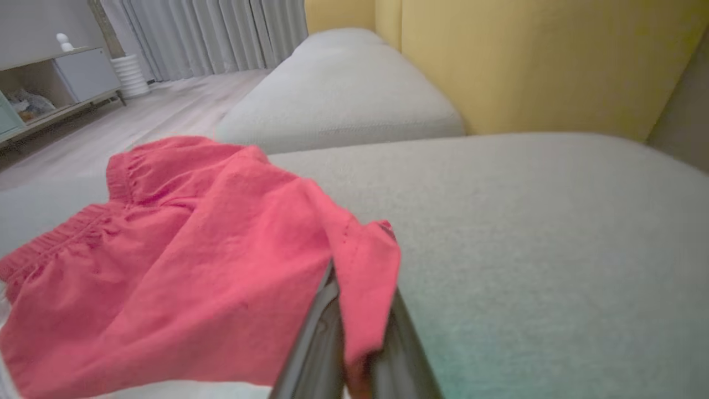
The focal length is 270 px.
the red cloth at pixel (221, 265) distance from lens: 15 centimetres
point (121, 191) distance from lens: 21 centimetres
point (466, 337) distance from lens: 15 centimetres
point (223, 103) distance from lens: 208 centimetres
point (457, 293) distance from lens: 17 centimetres
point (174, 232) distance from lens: 19 centimetres
